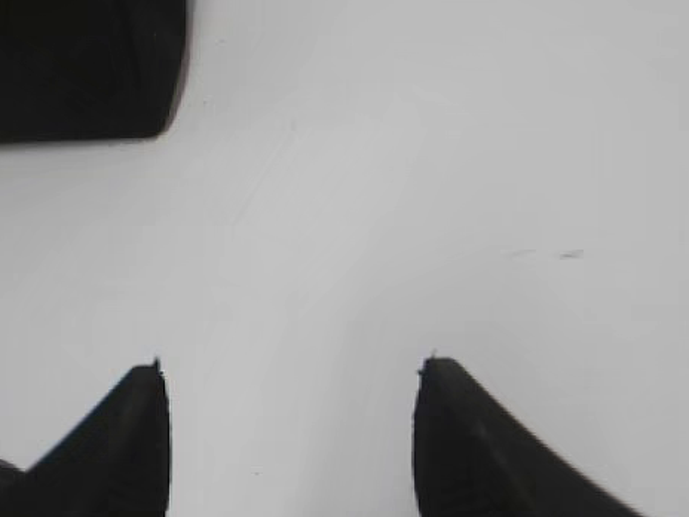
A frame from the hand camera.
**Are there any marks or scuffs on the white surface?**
Yes, it has a few faint marks.

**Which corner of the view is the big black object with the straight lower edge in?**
The top left corner.

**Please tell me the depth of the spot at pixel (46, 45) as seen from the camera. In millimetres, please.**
346 mm.

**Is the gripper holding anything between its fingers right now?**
No, there's nothing between the fingers.

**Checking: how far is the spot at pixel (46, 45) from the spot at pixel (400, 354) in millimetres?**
224 mm.

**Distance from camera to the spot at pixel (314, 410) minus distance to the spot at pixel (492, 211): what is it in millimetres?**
-56 mm.

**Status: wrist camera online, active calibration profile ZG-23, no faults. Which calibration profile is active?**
ZG-23

